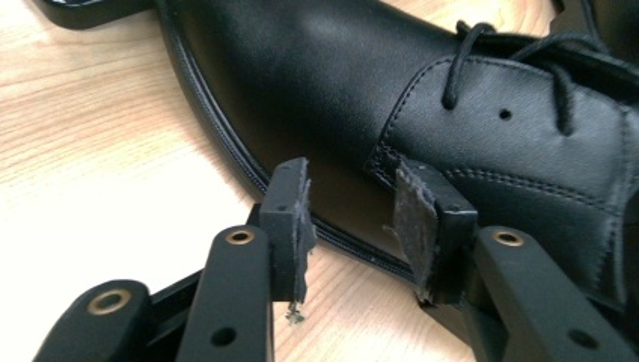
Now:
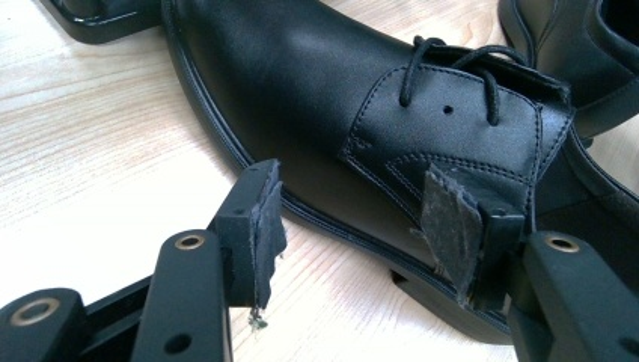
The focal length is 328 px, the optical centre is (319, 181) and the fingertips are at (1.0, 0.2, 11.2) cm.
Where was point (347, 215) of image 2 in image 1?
[371, 235]
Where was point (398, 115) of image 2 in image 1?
[440, 119]
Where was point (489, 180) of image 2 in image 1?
[558, 204]
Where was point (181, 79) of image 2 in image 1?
[177, 71]
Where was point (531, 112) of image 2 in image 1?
[615, 118]
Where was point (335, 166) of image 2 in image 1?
[359, 180]
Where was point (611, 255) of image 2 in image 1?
out of view
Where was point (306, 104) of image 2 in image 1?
[325, 104]
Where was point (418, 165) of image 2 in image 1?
[465, 181]
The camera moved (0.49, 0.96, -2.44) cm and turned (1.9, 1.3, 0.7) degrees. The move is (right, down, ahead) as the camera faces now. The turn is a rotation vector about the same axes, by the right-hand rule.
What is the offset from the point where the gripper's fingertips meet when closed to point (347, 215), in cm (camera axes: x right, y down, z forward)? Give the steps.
Same point in image 1: (371, 235)
Lens distortion: small
Corrected for the turn = (371, 235) rotated by (-1.9, -1.3, -0.7) degrees = (364, 245)
Disparity in y = 245 − 215 = 30 px
Pixels from centre = 245 − 181 = 64 px
Depth = (focal length × move down − pixels from centre × move ahead) ÷ disparity = (328 × 0.96 − 64 × (-2.44)) ÷ 30 = (314.88 − (-156.16)) ÷ 30 = 471.04 ÷ 30 = 15.7 cm
Right of the camera = (x − centre x) × depth ÷ focal length = (347 − 319) × 15.7 ÷ 328 = 1.3 cm
Down from the camera = (y − centre y) × depth ÷ focal length = (215 − 181) × 15.7 ÷ 328 = 1.6 cm
From the fingertips = (right, down, depth) − fingertips = (1.3, 1.6, 15.7) − (1.0, 0.2, 11.2) = (0.3, 1.4, 4.5) cm
Between the fingers? no
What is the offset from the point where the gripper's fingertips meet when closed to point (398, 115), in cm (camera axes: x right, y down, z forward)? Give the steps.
Same point in image 1: (440, 119)
Lens distortion: small
Corrected for the turn = (440, 119) rotated by (-1.9, -1.3, -0.7) degrees = (430, 129)
Disparity in x = 430 − 398 = 32 px
Pixels from centre = 430 − 319 = 111 px
Depth = (focal length × move right − pixels from centre × move ahead) ÷ disparity = (328 × 0.49 − 111 × (-2.44)) ÷ 32 = (160.72 − (-270.84)) ÷ 32 = 431.56 ÷ 32 = 13.5 cm
Right of the camera = (x − centre x) × depth ÷ focal length = (398 − 319) × 13.5 ÷ 328 = 3.3 cm
Down from the camera = (y − centre y) × depth ÷ focal length = (115 − 181) × 13.5 ÷ 328 = -2.7 cm
From the fingertips = (right, down, depth) − fingertips = (3.3, -2.7, 13.5) − (1.0, 0.2, 11.2) = (2.3, -2.9, 2.3) cm
Between the fingers? no
